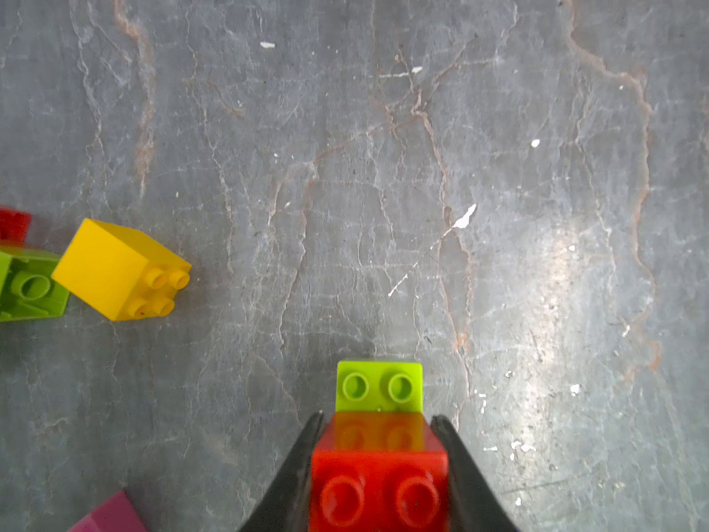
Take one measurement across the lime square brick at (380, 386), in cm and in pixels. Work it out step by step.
True size ~ 3.0 cm
Edges: (337, 385), (422, 387)
Apparent size = sqrt((422 - 337)**2 + (387 - 385)**2) = 85 px
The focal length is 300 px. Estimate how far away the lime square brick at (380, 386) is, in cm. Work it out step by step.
Distance = focal length * true size / apparent size = 300 * 3.0 / 85 = 10.6 cm
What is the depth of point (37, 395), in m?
0.174
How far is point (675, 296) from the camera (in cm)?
15.9
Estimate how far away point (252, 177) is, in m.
0.174
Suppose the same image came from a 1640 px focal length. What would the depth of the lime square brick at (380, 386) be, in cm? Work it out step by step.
Distance = focal length * true size / apparent size = 1640 * 3.0 / 85 = 57.9 cm
